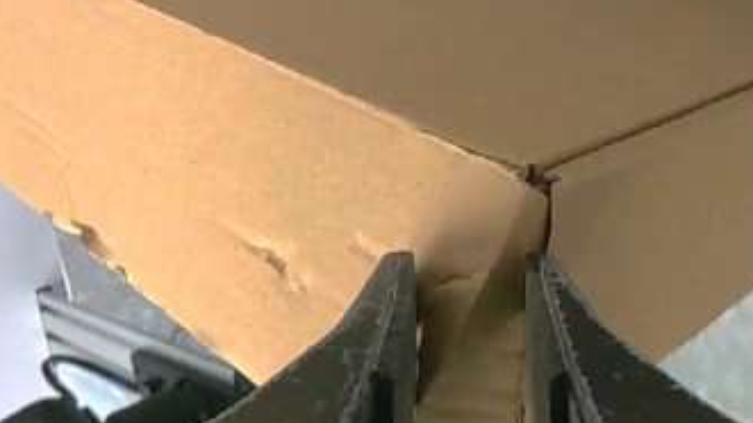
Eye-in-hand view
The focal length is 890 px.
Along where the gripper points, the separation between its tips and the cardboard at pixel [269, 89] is 4.3 centimeters.
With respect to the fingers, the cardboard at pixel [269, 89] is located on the left.
